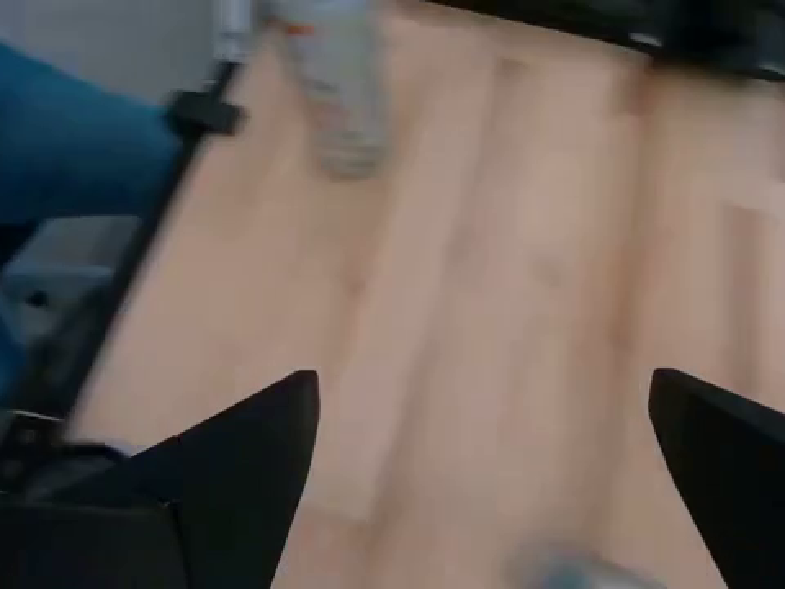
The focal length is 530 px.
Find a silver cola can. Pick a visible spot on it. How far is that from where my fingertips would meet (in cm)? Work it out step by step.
Where the fingertips would meet: pixel (492, 388), depth ≈ 10.9 cm
Silver cola can: pixel (331, 35), depth ≈ 26.6 cm
Forward = object depth − fingertip depth = 26.6 − 10.9 = 15.7 cm
Right of the fingertips ≈ -6.6 cm
Down from the fingertips ≈ -15.1 cm
Straight-line distance = √(forward² + right² + down²) = √(15.7² + (-6.6)² + (-15.1)²) = 22.8 cm
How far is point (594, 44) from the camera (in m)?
0.444
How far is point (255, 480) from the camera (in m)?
0.078
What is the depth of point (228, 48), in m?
0.421
